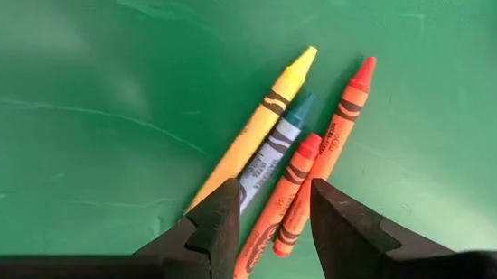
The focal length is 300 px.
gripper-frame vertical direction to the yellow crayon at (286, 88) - Up.
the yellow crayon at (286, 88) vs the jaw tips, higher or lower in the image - Higher.
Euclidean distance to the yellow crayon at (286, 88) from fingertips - 1.6 in.
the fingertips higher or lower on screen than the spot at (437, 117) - Lower.
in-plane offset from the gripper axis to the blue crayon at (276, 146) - 0.0 in to the left, then 0.6 in up.
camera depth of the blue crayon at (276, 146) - 4.6 in.
